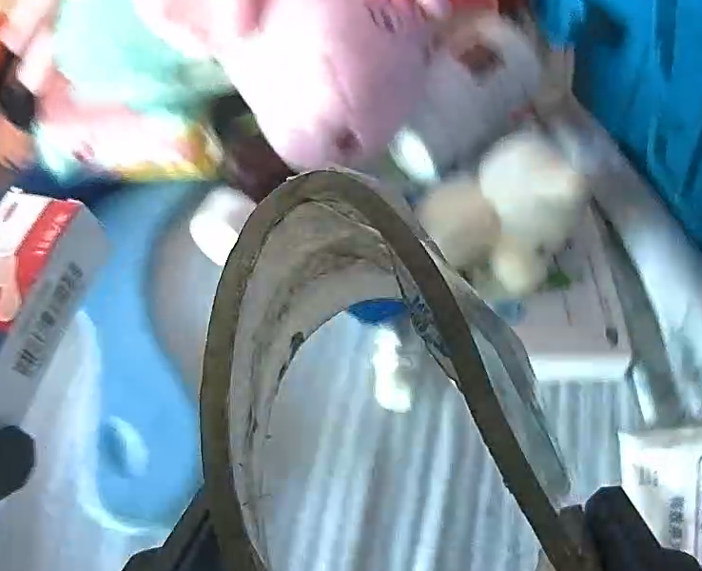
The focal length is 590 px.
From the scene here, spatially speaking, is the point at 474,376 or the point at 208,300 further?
the point at 208,300

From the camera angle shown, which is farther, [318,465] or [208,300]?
[208,300]

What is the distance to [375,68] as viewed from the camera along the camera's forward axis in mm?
229

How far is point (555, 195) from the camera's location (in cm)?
20.0

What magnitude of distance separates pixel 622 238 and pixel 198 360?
180 millimetres

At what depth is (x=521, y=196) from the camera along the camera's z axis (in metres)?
0.201

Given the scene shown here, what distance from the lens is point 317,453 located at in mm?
200

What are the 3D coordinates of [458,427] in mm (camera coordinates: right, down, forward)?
(38, 50, 201)

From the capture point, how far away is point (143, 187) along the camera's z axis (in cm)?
30.1

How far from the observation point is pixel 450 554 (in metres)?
0.173

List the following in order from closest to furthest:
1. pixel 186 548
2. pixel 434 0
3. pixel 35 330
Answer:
pixel 186 548 → pixel 35 330 → pixel 434 0

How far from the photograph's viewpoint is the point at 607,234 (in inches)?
9.32

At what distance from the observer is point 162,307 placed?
9.72 inches

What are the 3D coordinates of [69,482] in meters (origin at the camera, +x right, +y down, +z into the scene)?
(-0.110, 0.073, 0.198)

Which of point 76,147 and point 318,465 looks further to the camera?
point 76,147

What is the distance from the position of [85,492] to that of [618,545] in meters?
0.188

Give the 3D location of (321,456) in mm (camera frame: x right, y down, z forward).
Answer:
(-11, 59, 199)

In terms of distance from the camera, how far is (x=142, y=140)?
259 millimetres

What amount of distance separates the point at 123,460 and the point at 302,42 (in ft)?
0.568

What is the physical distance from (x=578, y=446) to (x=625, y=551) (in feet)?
0.347

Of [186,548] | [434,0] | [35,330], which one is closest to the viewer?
[186,548]

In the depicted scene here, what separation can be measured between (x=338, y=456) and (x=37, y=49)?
227 millimetres

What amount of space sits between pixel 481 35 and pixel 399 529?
0.235 m
